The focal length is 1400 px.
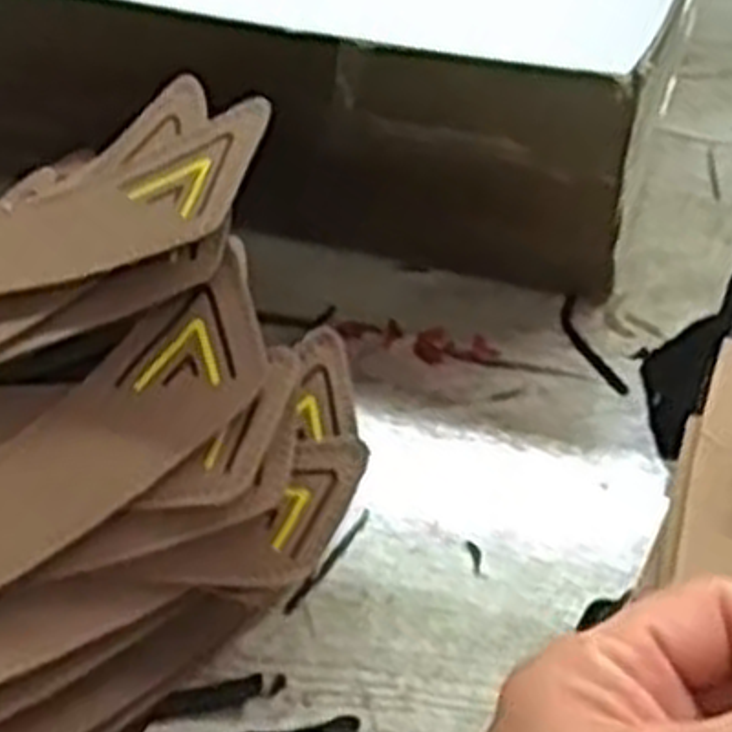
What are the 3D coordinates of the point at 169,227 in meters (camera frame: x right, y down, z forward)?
(-0.059, -0.041, 0.418)

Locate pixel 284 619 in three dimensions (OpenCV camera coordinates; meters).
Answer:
(-0.028, 0.086, 0.478)

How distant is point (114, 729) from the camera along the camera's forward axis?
1.484ft

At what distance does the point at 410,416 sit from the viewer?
52.8 cm

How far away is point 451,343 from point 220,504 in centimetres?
14.7

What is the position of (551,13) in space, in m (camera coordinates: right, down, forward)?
(0.091, -0.172, 0.680)

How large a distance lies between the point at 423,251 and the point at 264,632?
173 millimetres

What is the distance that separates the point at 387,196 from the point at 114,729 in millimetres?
226

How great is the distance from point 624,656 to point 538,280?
11.14 inches

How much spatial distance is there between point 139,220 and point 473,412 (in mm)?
163

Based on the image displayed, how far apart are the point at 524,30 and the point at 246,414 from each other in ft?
1.099

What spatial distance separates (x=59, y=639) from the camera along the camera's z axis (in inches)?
16.86

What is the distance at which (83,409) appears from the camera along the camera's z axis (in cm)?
43.1

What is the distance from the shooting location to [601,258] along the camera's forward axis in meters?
0.535

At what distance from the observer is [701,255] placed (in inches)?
22.44

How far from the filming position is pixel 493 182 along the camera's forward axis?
52.1 cm

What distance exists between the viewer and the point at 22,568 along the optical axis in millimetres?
421

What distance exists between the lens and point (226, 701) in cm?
45.9
